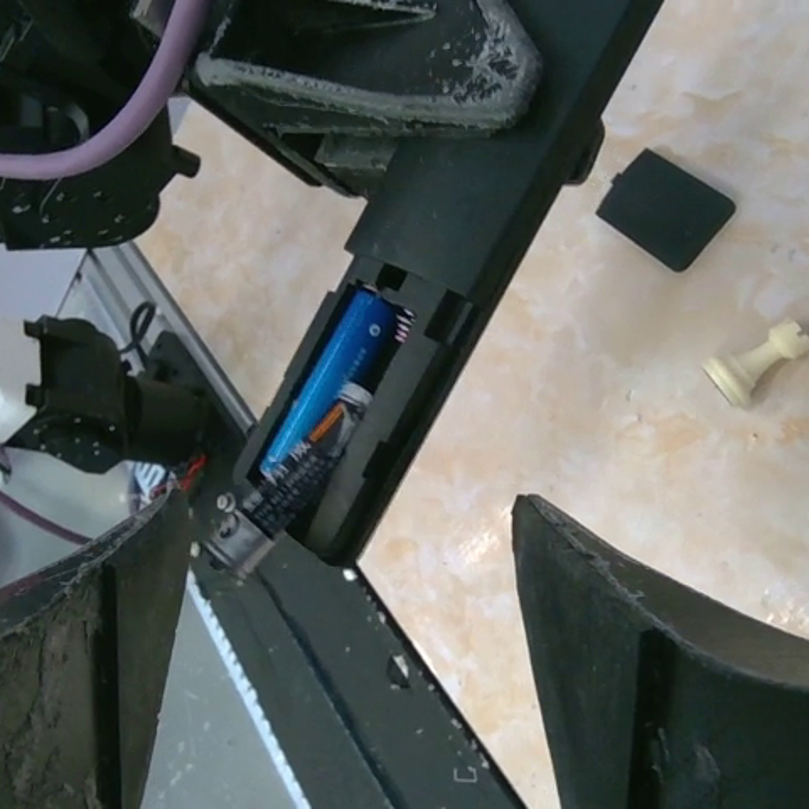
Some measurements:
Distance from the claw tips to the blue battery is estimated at 3.7 centimetres.
